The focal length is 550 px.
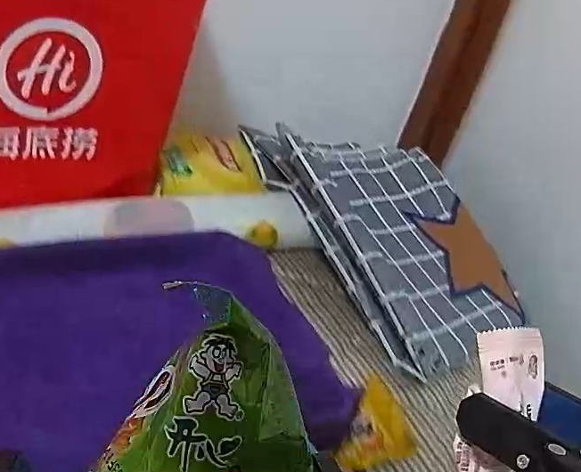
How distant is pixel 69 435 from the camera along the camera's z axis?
29.8 cm

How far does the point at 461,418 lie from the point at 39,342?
0.28 metres

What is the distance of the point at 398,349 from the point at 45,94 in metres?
0.37

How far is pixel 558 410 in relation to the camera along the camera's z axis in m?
0.21

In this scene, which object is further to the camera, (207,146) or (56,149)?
(207,146)

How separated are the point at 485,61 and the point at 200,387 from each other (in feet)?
2.57

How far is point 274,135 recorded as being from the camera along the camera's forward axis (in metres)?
0.67

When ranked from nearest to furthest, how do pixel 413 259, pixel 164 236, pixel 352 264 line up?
pixel 164 236 → pixel 352 264 → pixel 413 259

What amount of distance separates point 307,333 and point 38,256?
213 mm

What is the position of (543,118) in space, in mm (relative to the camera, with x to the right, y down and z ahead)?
(351, -167, 686)

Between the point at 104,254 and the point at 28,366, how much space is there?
0.391ft

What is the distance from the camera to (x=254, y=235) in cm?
52.0

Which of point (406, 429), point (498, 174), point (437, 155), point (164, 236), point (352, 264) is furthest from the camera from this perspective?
point (437, 155)

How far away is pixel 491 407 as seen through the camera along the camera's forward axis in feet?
0.61

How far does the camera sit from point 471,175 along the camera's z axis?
0.79 m

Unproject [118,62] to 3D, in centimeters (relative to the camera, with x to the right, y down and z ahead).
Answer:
(-12.7, -13.9, 39.9)

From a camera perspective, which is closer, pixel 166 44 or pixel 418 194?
pixel 166 44

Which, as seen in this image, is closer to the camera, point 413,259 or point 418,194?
point 413,259

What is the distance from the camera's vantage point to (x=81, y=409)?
1.039 ft

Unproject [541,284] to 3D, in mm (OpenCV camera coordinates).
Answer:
(350, 53, 702)

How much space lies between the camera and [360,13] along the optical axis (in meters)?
0.67

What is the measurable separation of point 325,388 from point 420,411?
119 millimetres

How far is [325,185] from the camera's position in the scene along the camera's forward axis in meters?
0.54
